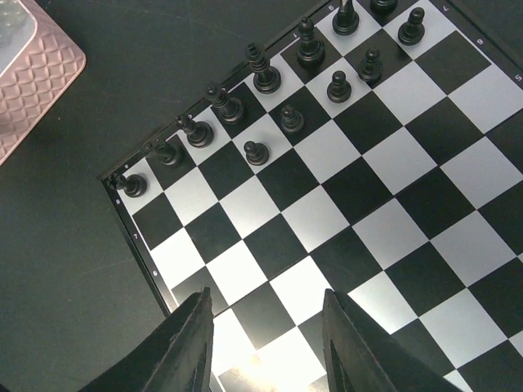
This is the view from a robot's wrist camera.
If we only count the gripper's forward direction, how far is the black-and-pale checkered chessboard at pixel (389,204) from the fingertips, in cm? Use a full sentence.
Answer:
In the gripper's forward direction, the gap from the tips to the black-and-pale checkered chessboard at pixel (389,204) measures 10.3cm.
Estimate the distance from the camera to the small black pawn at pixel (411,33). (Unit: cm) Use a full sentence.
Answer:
The distance from the camera to the small black pawn at pixel (411,33) is 19.8cm.
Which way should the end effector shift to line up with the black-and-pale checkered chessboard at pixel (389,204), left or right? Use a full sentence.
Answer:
Relative to the end effector, the black-and-pale checkered chessboard at pixel (389,204) falls on the right.
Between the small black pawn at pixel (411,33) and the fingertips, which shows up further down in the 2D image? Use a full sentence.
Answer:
In the 2D image, the fingertips appear further down.
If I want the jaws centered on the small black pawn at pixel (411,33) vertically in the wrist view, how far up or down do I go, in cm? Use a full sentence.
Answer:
The gripper's vertical error to the small black pawn at pixel (411,33), expressed in its own frame, is 7.8cm up.
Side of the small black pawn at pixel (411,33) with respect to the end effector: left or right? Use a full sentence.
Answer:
For alignment with the small black pawn at pixel (411,33), the direction of travel is right.
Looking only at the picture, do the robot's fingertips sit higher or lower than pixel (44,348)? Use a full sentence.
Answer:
The robot's fingertips are higher in the picture.
